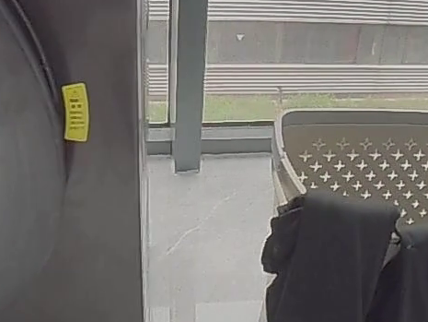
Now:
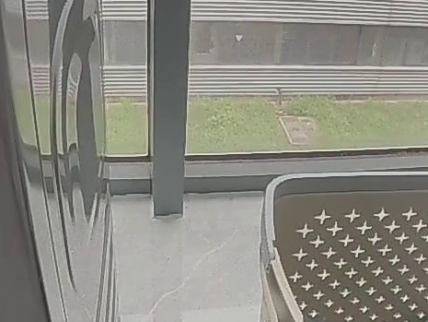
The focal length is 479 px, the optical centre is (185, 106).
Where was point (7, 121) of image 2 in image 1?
[134, 18]
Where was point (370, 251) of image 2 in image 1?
[359, 176]
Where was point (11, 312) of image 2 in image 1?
[115, 158]
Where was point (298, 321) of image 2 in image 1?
[302, 191]
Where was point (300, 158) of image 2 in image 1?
hidden
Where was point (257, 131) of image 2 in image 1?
[263, 101]
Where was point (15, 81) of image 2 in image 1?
out of view
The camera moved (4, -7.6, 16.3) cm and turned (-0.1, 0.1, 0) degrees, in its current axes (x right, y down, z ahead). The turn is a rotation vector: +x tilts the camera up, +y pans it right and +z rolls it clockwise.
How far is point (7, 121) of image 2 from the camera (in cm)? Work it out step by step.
Same point in image 1: (134, 18)
Lens distortion: too large to triangulate
Estimated depth ≈ 20.8 cm
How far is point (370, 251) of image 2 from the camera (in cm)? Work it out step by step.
Same point in image 1: (359, 176)
Lens distortion: too large to triangulate
Estimated depth ≈ 59.8 cm
